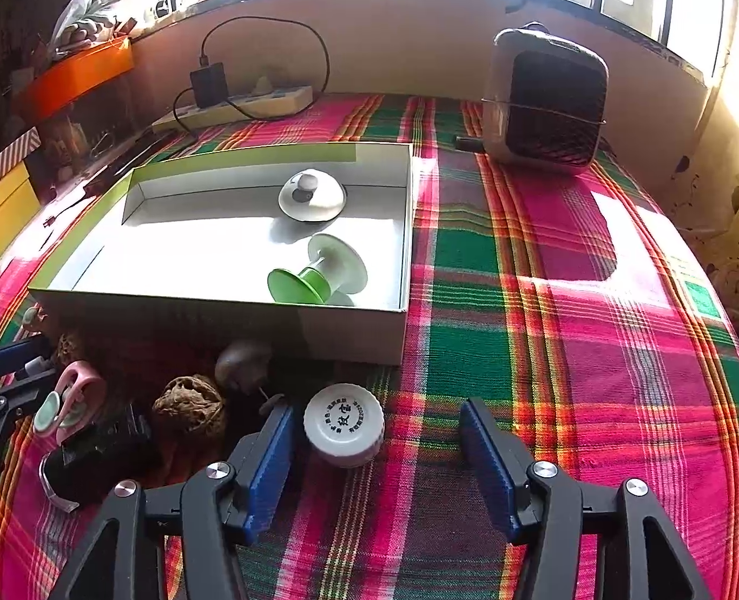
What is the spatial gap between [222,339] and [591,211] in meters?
0.282

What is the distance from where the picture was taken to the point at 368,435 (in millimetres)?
99

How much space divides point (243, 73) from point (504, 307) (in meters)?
0.559

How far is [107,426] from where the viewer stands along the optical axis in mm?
96

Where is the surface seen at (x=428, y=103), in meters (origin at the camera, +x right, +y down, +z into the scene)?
(0.082, -0.283, 0.412)

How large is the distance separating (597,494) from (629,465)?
67 millimetres

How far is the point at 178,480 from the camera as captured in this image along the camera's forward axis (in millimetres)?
102

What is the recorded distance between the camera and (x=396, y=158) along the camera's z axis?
0.213 m

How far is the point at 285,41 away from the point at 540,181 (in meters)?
0.440

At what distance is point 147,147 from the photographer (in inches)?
13.22

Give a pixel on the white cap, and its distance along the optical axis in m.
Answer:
(343,422), 0.103 m

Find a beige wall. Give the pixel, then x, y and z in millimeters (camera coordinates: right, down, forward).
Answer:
(407, 50), at (54, -375, 392)

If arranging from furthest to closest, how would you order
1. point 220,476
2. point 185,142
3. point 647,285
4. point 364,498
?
1. point 185,142
2. point 647,285
3. point 364,498
4. point 220,476

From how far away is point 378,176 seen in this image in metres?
0.225

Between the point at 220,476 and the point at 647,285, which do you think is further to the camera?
the point at 647,285

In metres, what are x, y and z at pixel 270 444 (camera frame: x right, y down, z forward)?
(-0.029, 0.042, 0.087)

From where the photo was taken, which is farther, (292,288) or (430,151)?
(430,151)

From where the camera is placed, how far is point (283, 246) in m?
0.189

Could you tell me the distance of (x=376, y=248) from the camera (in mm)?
185

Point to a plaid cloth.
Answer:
(568, 294)
